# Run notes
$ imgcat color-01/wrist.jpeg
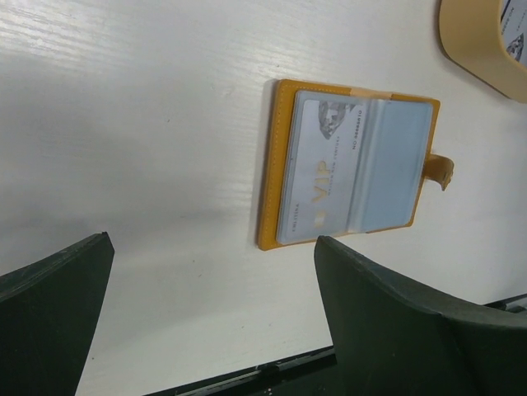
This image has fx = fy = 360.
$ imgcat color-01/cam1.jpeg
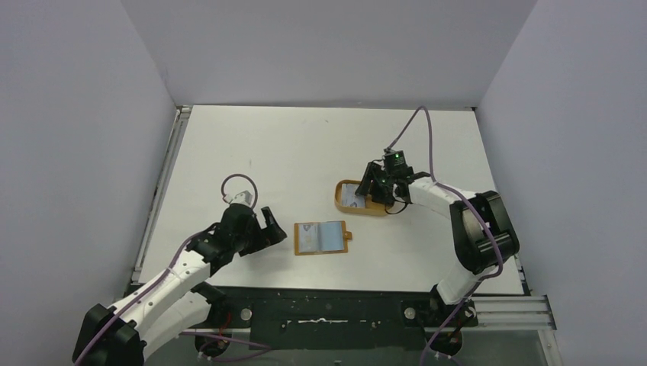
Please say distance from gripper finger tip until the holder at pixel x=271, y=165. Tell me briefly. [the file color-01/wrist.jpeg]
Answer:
Close to 78 millimeters.
